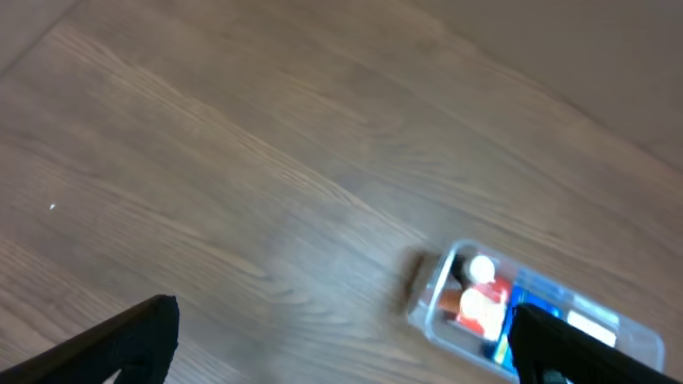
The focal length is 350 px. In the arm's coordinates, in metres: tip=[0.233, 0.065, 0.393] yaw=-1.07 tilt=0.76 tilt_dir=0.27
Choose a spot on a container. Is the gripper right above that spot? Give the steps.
Container: at (444, 303)
Going straight down, the gripper lands at: (279, 296)
Error right in the image ≈ 0.196 m
Error up in the image ≈ -0.006 m
Image right, in the arm's axes = (cos(yaw), sin(yaw)) = (cos(-1.07), sin(-1.07)) = (0.480, -0.877)
Image up, in the arm's axes = (-sin(yaw), cos(yaw)) = (0.877, 0.480)
Move = error right * image right + error up * image up = 0.196 * (0.480, -0.877) + (-0.006) * (0.877, 0.480) = (0.089, -0.175) m
New position = tip + move = (0.233, 0.065) + (0.089, -0.175) = (0.322, -0.110) m
Length of the move = sqrt(0.089^2 + (-0.175)^2) = 0.196 m
Lined up (within 0.02 m)? 0.196 >= 0.02, so no
